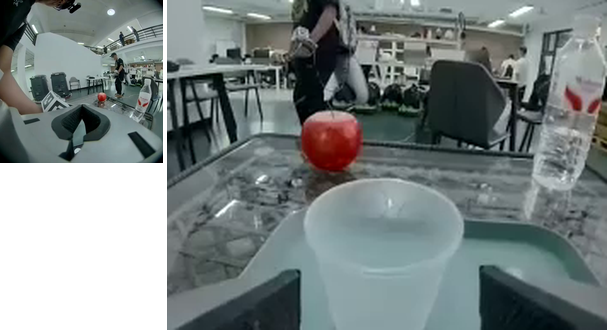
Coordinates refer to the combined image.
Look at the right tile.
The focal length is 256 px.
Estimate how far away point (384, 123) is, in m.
3.26
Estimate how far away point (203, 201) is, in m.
0.25
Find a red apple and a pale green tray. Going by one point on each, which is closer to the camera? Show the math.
Red apple: at (331, 140), depth: about 30.2 cm
Pale green tray: at (559, 252), depth: about 19.0 cm
Compare the depths: 19.0 < 30.2
Closer: pale green tray
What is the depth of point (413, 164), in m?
0.38
